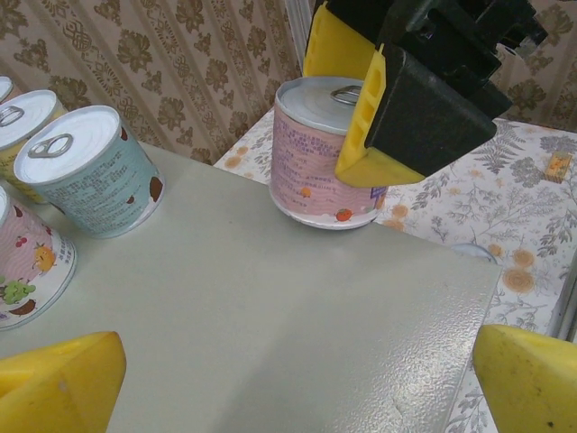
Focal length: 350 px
A point one quarter of the way from the teal can at (85, 162) toward the pink fruit-print can at (315, 105) lies on which side of the teal can at (85, 162), right or left? -> right
If this image were mirrored top-to-bottom, would the teal can at (85, 162) then be to the left or right of the pink fruit-print can at (315, 105)? -> left
